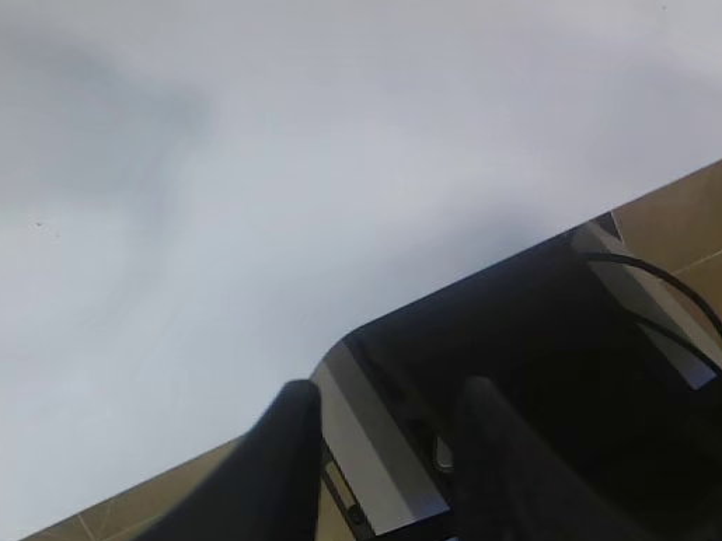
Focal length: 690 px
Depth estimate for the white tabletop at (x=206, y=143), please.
305 millimeters.
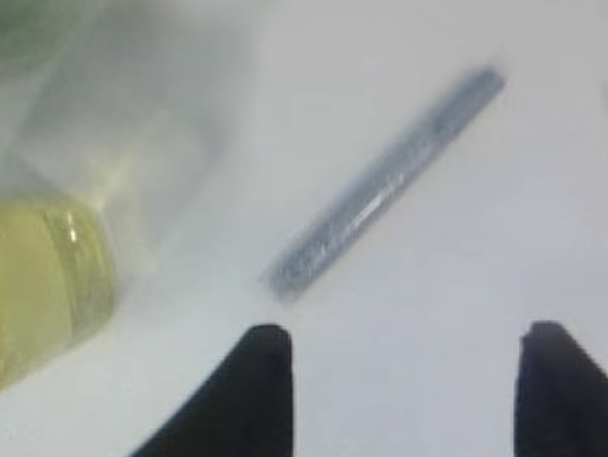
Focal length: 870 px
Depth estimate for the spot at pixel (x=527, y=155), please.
356 millimeters.
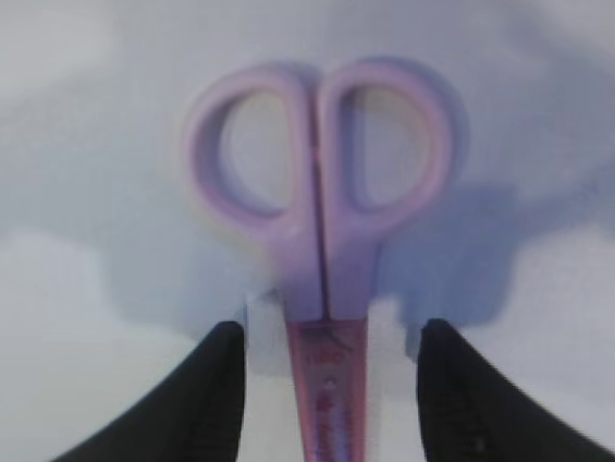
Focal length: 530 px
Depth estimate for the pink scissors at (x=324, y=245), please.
112 millimeters.
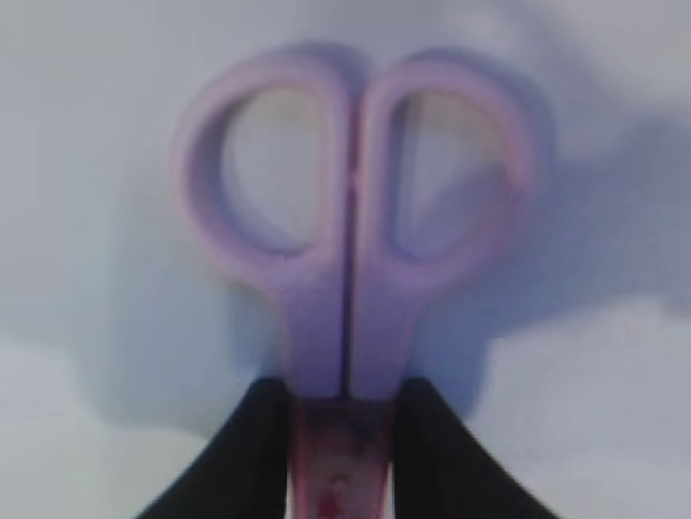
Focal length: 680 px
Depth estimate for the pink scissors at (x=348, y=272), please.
104 millimeters.
